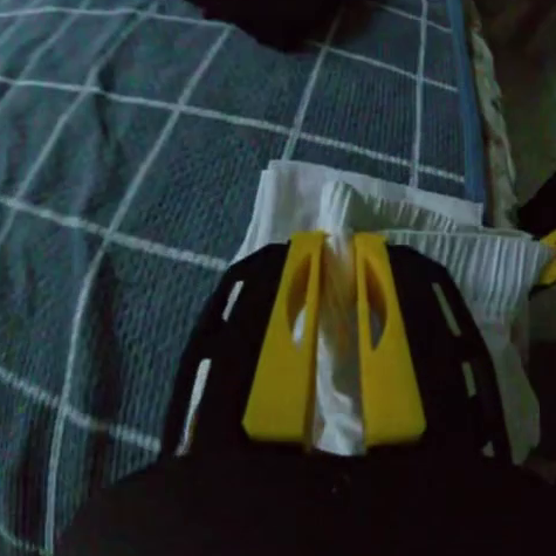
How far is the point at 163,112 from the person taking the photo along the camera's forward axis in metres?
0.442

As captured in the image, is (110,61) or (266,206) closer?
(266,206)

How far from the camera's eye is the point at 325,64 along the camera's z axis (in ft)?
1.576

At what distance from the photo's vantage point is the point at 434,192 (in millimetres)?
421

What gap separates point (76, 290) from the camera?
367mm

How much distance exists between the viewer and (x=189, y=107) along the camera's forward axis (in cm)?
44.6

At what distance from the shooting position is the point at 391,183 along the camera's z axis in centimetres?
39.9

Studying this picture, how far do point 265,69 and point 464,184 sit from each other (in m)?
0.370

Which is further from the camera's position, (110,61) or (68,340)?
(110,61)

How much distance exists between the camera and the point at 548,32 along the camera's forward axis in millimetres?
1163

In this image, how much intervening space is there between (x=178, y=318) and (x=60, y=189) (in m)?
0.256

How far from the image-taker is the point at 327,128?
1.458 ft

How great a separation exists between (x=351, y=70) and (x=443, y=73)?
194mm

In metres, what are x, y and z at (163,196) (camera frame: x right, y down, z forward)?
(-0.150, -0.101, 0.408)

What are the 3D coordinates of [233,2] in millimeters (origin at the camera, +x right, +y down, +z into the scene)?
(-103, -484, 463)

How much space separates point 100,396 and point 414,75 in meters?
0.686

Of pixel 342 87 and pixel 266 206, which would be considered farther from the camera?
pixel 342 87

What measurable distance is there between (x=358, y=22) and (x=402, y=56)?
0.399 ft

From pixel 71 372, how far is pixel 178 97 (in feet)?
1.327

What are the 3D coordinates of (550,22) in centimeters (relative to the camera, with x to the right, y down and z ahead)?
(157.4, -149.9, 110.3)

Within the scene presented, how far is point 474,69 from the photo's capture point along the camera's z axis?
0.518 meters
